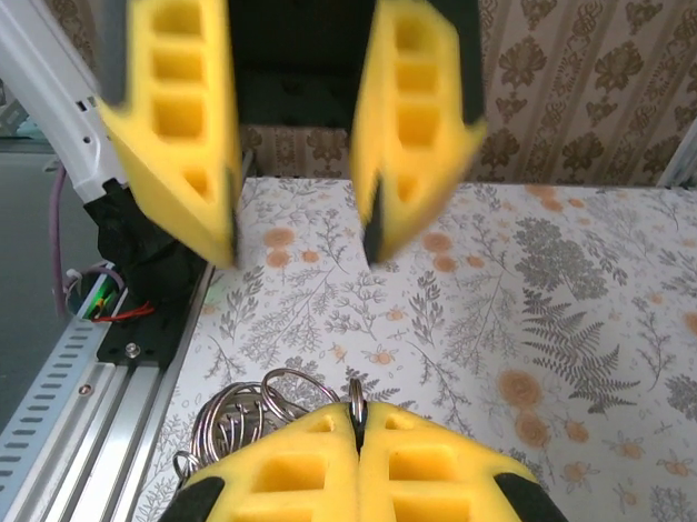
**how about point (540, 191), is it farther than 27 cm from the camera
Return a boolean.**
true

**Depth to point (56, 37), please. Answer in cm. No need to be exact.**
~34 cm

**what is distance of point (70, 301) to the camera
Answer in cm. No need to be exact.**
~47 cm

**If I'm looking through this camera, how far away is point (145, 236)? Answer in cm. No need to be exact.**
~39 cm

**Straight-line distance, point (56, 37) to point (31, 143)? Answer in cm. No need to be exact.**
~47 cm

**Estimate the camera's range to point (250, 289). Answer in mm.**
~491 mm

